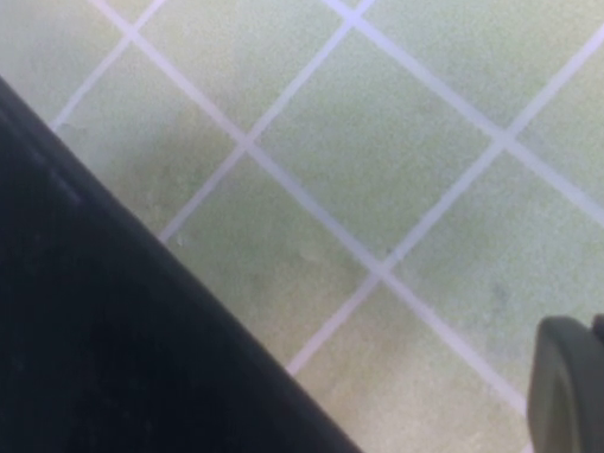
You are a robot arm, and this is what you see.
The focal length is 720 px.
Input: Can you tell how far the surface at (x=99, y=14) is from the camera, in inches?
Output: 8.9 in
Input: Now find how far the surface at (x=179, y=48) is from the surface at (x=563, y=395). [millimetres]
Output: 154 mm
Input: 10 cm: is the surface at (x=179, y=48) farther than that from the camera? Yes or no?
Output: yes
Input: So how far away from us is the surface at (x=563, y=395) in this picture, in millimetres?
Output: 98 mm
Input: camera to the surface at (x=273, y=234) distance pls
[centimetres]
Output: 18.8 cm
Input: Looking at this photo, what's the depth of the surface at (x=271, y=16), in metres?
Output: 0.203 m
